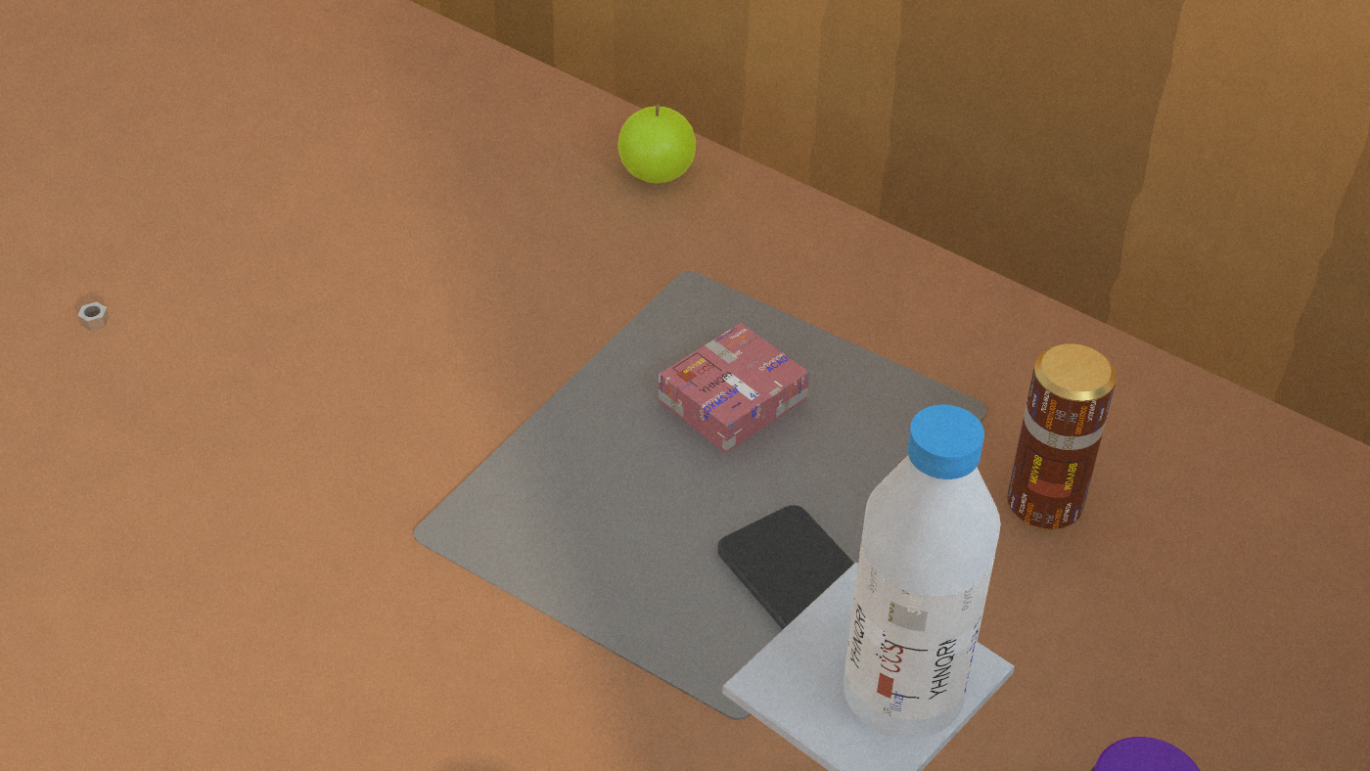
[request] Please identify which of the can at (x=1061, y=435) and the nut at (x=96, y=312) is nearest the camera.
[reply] can
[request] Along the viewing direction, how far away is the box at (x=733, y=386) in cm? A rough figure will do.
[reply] 132
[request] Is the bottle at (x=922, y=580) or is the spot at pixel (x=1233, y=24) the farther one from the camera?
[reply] spot at pixel (x=1233, y=24)
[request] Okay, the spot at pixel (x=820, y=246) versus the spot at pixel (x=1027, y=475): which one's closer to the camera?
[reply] spot at pixel (x=1027, y=475)
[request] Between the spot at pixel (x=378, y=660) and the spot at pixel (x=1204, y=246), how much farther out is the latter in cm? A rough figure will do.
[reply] 35
